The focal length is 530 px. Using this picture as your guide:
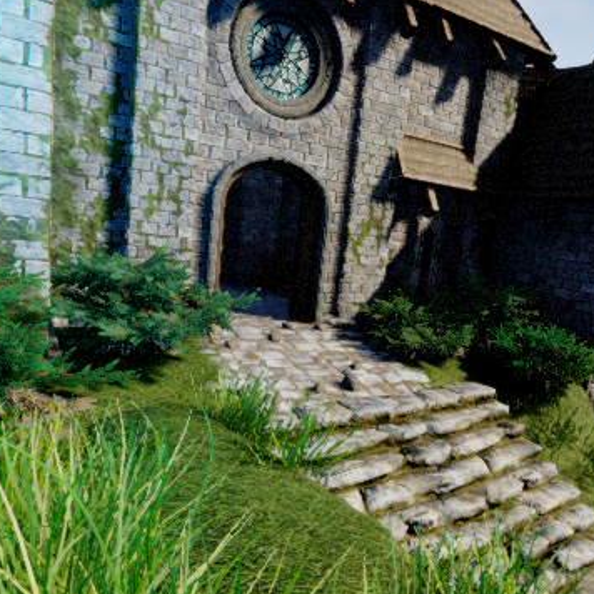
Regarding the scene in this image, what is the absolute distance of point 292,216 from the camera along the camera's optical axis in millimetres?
15747

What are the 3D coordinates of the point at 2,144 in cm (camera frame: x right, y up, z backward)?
(-258, 133, -512)

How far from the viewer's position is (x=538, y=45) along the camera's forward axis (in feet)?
36.0

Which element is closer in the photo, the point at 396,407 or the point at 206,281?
the point at 396,407

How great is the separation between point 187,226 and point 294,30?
3.83m

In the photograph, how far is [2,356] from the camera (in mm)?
4337

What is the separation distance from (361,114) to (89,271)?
573cm

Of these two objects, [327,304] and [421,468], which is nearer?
[421,468]

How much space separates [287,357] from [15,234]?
4.00m

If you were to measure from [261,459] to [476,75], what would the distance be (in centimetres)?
975

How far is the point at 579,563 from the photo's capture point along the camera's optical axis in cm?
576

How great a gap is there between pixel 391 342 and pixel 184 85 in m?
5.30

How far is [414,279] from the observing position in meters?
11.0

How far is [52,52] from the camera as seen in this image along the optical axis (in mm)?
5237

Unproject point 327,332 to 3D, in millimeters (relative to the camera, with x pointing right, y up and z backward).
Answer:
(591, -667, -9505)

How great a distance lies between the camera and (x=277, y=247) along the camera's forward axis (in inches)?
618

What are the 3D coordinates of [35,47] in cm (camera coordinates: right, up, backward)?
(-227, 218, -512)

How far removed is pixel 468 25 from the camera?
10125 millimetres

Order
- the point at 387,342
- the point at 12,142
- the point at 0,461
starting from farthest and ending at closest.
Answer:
1. the point at 387,342
2. the point at 12,142
3. the point at 0,461

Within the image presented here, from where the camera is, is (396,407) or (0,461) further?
(396,407)

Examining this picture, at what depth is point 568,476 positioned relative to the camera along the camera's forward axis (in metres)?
7.53

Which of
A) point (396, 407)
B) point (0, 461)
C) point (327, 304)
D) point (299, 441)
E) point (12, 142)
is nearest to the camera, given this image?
point (0, 461)

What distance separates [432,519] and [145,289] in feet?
13.5
